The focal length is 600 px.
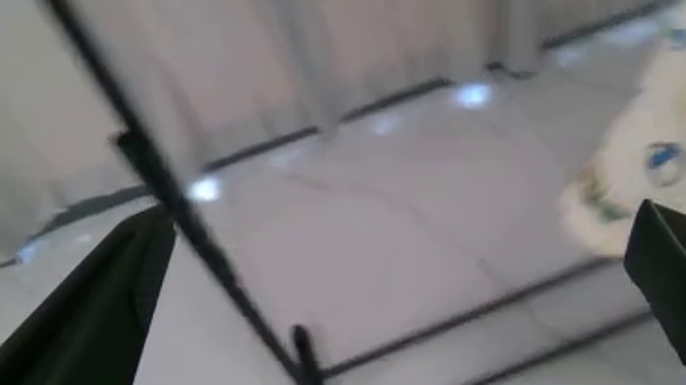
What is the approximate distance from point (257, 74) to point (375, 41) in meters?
0.310

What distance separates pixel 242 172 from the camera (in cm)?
162.2

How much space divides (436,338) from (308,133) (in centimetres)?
70.7

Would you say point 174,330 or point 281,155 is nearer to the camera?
point 174,330

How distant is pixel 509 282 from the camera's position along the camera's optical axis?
1225mm

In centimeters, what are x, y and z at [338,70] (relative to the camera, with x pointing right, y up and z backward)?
(-1.0, 31.2, -157.8)

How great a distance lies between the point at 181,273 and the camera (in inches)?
56.35

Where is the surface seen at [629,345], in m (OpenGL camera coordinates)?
(0.531, -0.283, -1.081)

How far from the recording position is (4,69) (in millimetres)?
1315

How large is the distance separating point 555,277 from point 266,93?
2.739 ft

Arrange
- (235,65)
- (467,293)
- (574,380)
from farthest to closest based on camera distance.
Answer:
(235,65) > (467,293) > (574,380)

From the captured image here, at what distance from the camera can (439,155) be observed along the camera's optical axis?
4.928 ft

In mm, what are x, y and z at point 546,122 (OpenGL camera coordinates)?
(507, 173, -1500)

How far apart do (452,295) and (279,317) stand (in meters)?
0.374

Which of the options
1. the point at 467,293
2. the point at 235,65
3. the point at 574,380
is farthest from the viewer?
the point at 235,65

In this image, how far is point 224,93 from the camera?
1524mm

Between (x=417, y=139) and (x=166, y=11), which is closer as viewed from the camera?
(x=166, y=11)

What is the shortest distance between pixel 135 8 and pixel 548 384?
1.131 metres

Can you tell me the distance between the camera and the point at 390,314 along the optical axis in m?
1.237

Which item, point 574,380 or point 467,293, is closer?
point 574,380

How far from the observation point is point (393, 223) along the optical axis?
54.99 inches

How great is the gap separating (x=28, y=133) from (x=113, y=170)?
22.0 centimetres

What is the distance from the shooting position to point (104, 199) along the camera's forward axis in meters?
1.626
